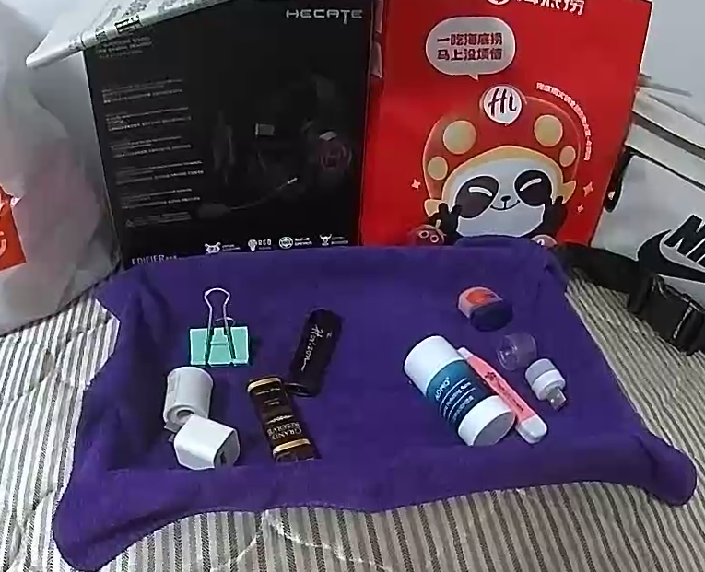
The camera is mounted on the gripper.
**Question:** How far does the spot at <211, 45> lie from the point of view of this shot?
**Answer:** 37.9 centimeters.

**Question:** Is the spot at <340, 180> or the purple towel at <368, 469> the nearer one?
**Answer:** The purple towel at <368, 469>.

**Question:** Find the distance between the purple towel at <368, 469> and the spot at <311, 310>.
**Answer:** 17.3 centimeters.

